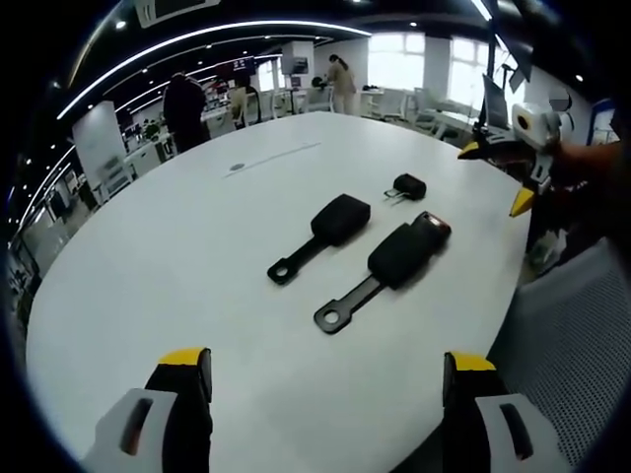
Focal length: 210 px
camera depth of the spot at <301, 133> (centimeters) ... 64
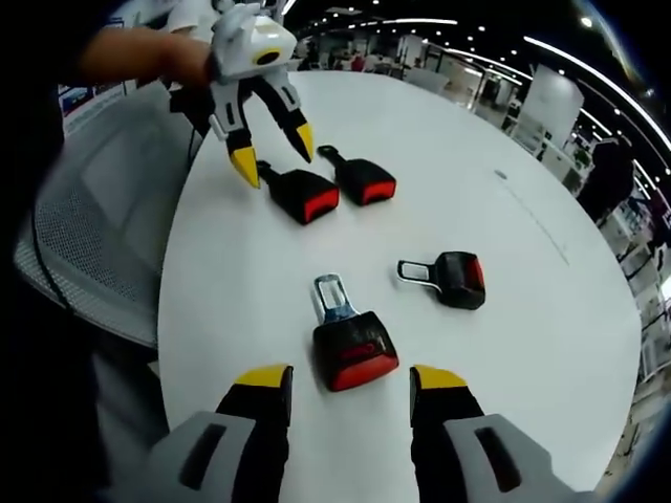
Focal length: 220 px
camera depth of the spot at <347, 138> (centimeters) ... 37
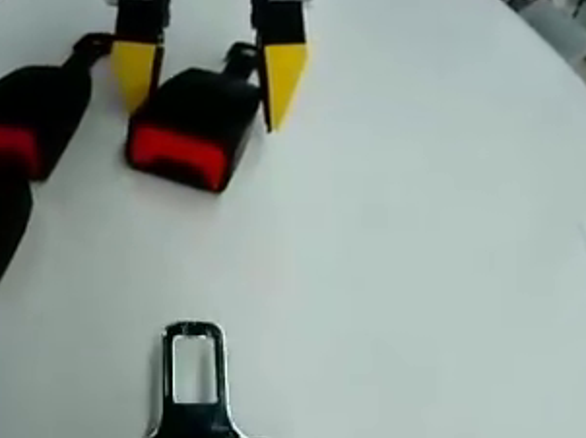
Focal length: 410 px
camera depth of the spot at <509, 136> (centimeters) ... 38
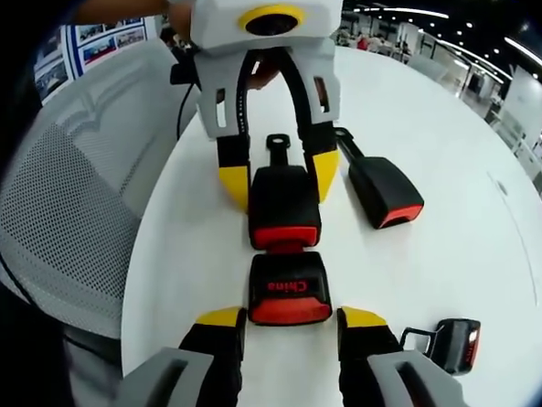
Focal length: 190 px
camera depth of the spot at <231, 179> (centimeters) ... 14
